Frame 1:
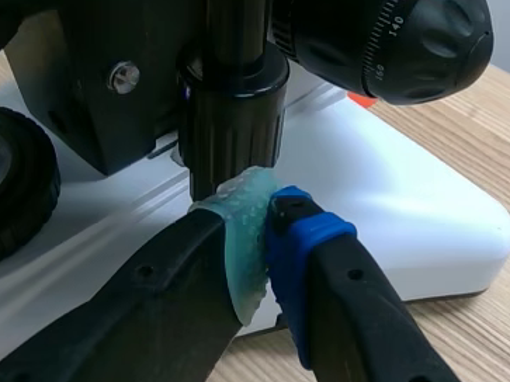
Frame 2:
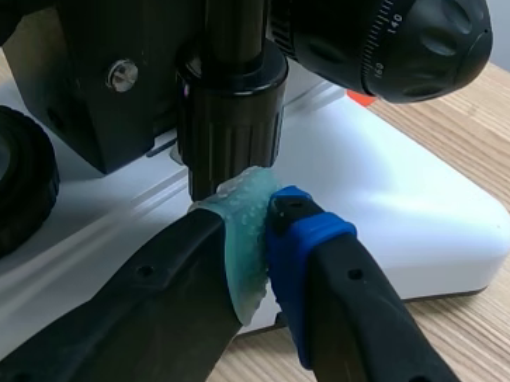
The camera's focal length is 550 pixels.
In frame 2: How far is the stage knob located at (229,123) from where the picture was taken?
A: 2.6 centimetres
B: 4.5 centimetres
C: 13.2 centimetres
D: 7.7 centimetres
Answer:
C: 13.2 centimetres
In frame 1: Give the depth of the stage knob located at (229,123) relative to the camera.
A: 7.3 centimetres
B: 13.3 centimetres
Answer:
B: 13.3 centimetres
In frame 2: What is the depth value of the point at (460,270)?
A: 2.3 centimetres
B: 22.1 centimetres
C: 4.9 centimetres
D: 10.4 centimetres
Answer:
B: 22.1 centimetres
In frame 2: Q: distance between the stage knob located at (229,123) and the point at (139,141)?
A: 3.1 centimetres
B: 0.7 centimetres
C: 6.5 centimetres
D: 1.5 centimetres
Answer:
C: 6.5 centimetres
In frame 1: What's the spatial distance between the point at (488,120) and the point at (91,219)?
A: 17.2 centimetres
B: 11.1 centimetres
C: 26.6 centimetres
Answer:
C: 26.6 centimetres
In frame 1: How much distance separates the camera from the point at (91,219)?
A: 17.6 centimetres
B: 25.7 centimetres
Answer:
A: 17.6 centimetres
